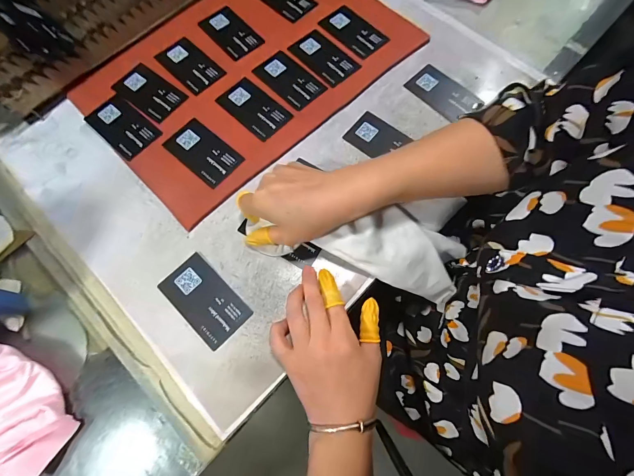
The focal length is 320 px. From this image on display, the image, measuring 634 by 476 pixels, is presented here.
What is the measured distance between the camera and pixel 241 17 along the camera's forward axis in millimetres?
432

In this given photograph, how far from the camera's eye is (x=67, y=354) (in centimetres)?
31.1

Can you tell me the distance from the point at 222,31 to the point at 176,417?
46.0 centimetres

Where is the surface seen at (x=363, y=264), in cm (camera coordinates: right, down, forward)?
(4.5, 2.5, 30.4)

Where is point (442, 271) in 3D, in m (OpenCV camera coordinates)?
(0.135, 0.036, 0.341)

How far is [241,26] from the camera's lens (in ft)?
1.39

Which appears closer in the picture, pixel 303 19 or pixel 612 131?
pixel 612 131

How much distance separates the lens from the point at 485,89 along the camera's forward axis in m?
0.39

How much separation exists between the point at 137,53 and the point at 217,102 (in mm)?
131

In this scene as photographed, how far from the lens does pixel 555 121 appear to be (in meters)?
0.24

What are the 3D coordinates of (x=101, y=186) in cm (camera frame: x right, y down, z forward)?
(-24.3, -5.8, 35.6)

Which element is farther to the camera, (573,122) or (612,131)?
(573,122)

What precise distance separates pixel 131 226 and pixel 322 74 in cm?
28.6

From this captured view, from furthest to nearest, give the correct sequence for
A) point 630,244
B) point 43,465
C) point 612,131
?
point 43,465 → point 612,131 → point 630,244

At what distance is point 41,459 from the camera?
26.0 cm

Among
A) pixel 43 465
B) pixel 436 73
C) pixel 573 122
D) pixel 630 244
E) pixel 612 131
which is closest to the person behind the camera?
pixel 630 244

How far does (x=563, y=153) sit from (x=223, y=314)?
0.32 m

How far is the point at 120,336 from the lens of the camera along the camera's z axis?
0.30 m

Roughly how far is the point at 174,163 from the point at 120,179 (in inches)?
2.57

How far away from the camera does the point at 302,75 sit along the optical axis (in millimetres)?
391

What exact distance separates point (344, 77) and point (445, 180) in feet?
0.67

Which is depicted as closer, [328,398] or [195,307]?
[328,398]

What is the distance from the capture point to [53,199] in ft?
1.15
